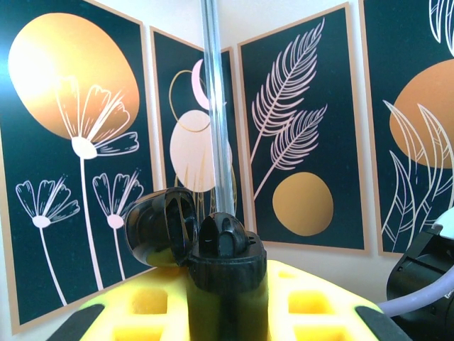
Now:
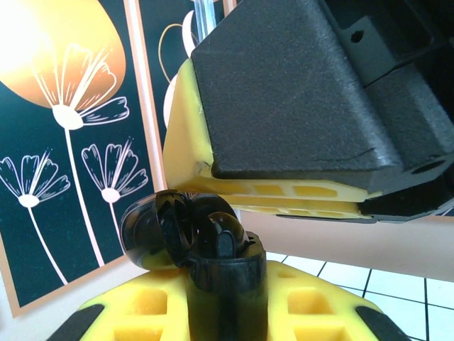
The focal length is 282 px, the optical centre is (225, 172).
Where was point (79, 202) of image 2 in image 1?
[86, 225]
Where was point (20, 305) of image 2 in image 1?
[20, 323]
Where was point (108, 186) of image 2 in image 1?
[114, 213]
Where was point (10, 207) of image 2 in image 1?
[24, 227]
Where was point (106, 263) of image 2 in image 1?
[105, 287]
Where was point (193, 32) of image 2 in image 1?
[201, 77]
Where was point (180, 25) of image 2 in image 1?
[190, 71]
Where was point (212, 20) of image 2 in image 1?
[219, 68]
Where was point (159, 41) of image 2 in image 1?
[171, 85]
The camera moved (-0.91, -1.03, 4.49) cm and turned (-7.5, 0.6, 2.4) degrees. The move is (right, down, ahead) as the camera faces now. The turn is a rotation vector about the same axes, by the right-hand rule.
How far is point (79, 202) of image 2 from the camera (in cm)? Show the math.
Match in image 1: (86, 225)
Lens distortion: small
Without the rotation = (86, 225) rotated by (7.5, -0.6, -2.4) degrees = (86, 193)
Disparity in y = 193 − 202 = -9 px, too small to triangulate
Depth ≈ 52.7 cm
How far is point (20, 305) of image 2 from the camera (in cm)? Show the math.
Match in image 1: (20, 323)
Lens distortion: small
Without the rotation = (20, 323) rotated by (7.5, -0.6, -2.4) degrees = (33, 287)
Disparity in y = 287 − 305 = -18 px
Pixels from centre = 287 − 172 = 115 px
Depth = (focal length × move down − pixels from centre × move ahead) / disparity = (282 × (-1.03) − 115 × 4.49) / (-18) = (-290.46 − 516.35) / (-18) = -806.81 / (-18) = 44.8 cm
